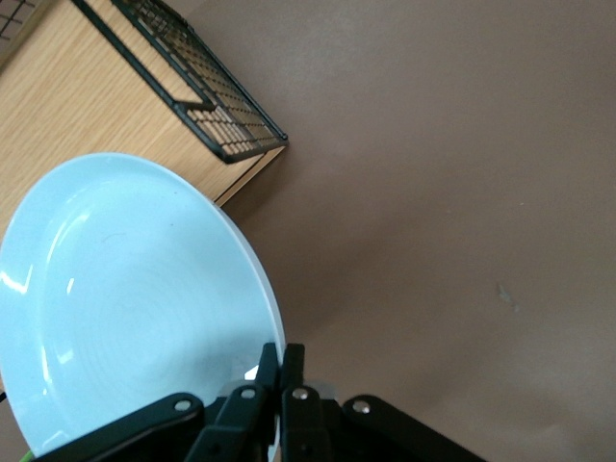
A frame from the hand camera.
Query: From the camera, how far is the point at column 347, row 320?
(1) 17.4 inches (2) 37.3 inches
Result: (1) 17.4 inches
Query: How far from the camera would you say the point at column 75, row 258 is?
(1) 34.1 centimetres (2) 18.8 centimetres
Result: (2) 18.8 centimetres
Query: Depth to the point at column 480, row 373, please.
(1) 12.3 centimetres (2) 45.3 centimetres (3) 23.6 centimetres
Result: (2) 45.3 centimetres
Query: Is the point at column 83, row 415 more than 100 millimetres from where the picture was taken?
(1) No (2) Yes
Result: (2) Yes
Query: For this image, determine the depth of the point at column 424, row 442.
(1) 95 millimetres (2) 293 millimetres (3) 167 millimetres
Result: (1) 95 millimetres
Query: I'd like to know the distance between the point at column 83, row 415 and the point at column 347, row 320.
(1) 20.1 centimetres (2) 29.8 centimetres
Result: (2) 29.8 centimetres
